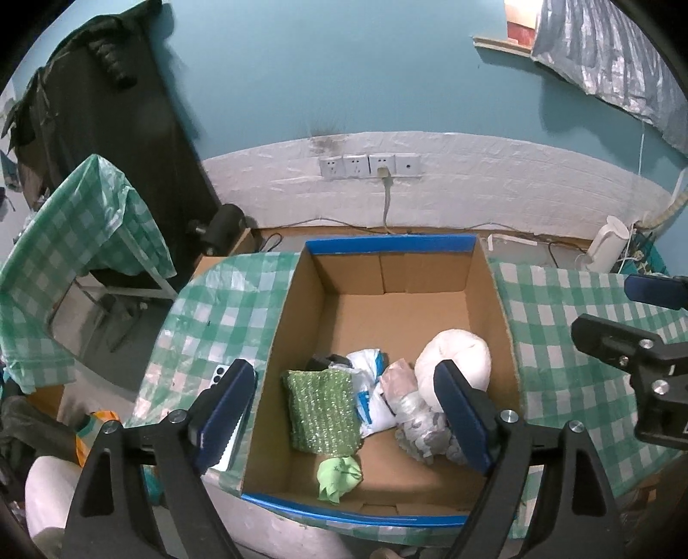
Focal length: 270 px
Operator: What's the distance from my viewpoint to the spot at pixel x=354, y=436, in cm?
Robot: 25.5
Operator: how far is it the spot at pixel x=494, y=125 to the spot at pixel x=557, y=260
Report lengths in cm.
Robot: 58.5
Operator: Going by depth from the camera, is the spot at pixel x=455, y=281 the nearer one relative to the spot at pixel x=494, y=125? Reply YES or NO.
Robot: YES
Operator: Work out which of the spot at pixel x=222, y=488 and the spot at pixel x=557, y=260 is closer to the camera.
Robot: spot at pixel x=222, y=488
